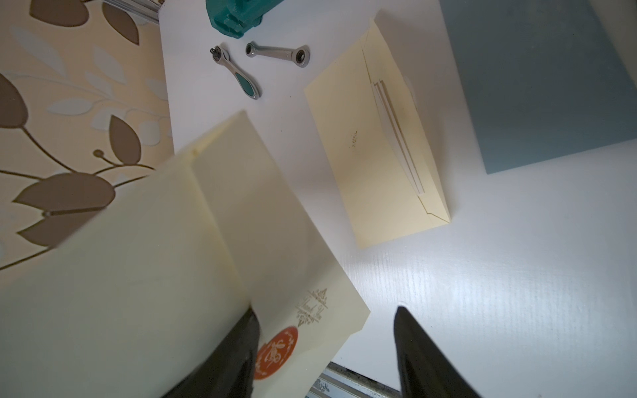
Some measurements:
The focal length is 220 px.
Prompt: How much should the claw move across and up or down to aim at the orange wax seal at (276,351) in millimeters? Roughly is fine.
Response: 22 mm left, 17 mm down.

